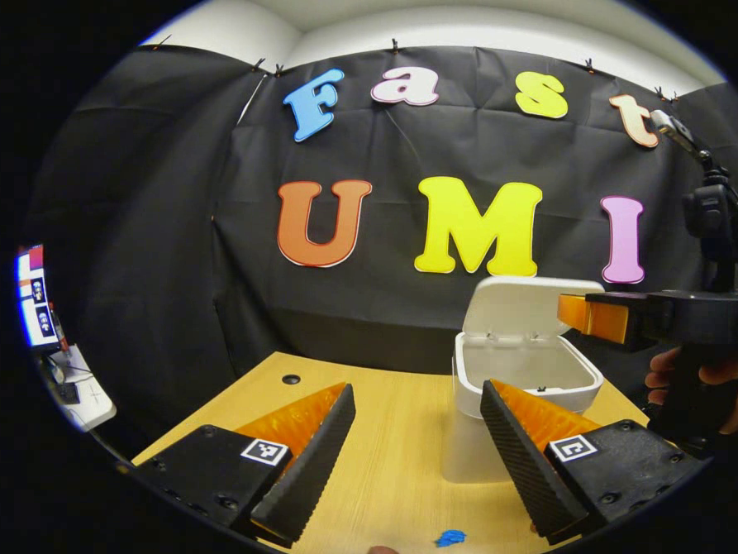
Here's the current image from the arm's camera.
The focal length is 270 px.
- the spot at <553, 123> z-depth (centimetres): 54.4
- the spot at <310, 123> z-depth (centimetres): 75.7
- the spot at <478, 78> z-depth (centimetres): 60.7
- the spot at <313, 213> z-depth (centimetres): 74.4
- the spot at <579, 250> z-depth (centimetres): 55.4
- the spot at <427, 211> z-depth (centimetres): 65.6
